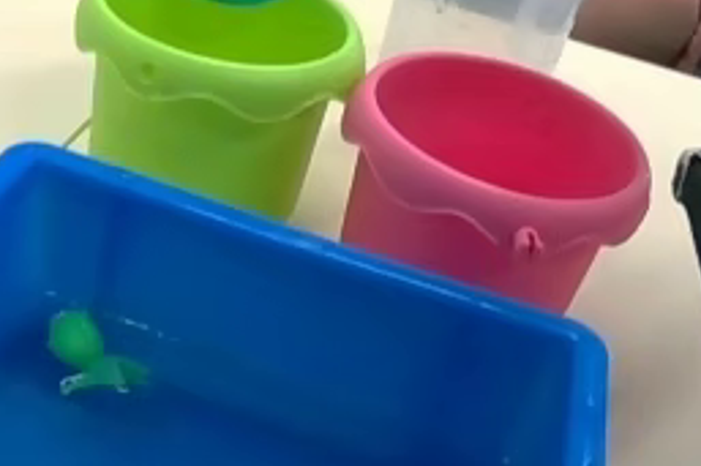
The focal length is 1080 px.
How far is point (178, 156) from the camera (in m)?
0.423
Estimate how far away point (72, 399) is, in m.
0.349
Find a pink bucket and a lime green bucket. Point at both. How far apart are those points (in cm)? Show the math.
Pink bucket: pixel (473, 129), depth: about 46.7 cm
Lime green bucket: pixel (211, 94), depth: about 40.7 cm
Gap in the image plane: about 11.0 cm
Depth gap = 46.7 - 40.7 = 6.0 cm
Distance = sqrt(gap in the image plane^2 + depth gap^2) = sqrt(11.0^2 + 6.0^2) = 12.5 cm
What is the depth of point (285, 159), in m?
0.435
